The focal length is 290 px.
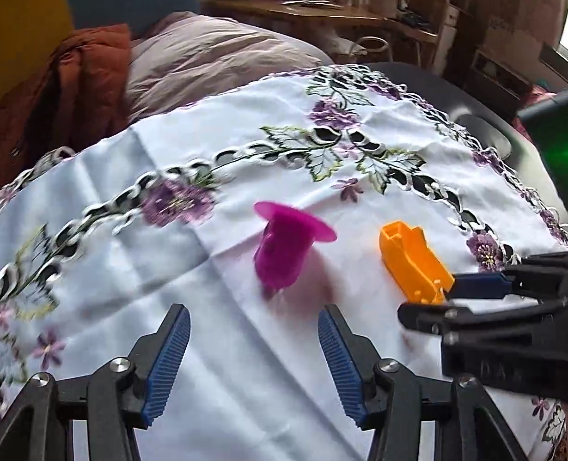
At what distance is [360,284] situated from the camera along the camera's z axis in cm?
19.1

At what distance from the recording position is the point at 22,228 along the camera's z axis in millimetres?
179

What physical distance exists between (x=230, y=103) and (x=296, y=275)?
0.243m

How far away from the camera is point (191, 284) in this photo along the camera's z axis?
176 mm

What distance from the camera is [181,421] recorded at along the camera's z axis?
12.2 centimetres

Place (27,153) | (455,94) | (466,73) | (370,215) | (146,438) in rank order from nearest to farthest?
1. (146,438)
2. (370,215)
3. (27,153)
4. (455,94)
5. (466,73)

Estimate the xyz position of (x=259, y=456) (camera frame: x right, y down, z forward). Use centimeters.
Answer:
(-0.9, 12.0, 11.6)

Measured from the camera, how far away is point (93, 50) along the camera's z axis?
35.5cm

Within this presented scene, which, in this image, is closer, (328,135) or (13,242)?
(13,242)

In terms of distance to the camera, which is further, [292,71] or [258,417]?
[292,71]

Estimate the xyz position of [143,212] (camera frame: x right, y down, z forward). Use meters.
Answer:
(-0.111, -0.014, 0.205)

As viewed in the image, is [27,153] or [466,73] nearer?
[27,153]

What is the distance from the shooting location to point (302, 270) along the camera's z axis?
19.3 cm

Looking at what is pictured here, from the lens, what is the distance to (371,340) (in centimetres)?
16.6

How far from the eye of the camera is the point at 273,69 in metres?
0.433

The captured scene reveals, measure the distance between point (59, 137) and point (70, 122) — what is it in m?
0.033

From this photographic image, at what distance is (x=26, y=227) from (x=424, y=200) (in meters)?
0.377

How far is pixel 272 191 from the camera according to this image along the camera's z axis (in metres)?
0.235

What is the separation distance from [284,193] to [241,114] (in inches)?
5.15

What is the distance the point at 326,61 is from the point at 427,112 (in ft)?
0.837

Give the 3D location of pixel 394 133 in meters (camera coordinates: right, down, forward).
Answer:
(0.137, -0.118, 0.315)

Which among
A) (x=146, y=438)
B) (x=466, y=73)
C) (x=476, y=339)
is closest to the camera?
(x=476, y=339)

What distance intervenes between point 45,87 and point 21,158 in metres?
0.148
